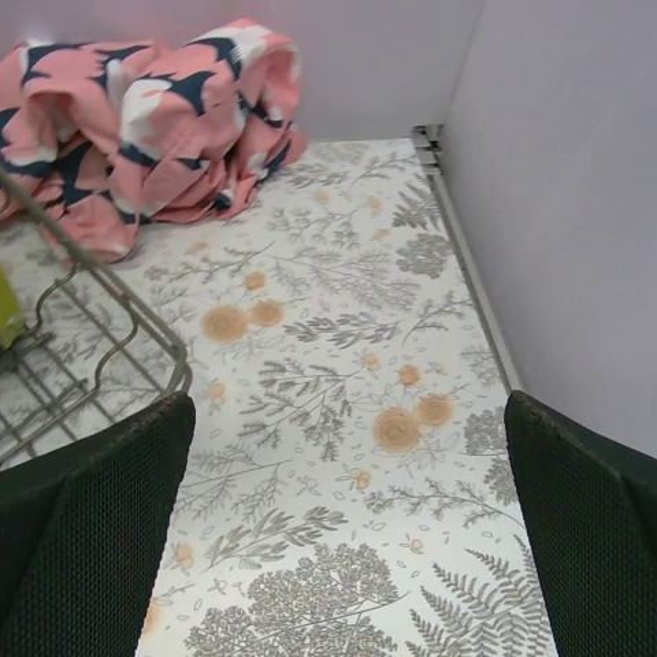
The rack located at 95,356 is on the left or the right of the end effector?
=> Left
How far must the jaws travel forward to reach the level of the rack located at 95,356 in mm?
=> 198 millimetres
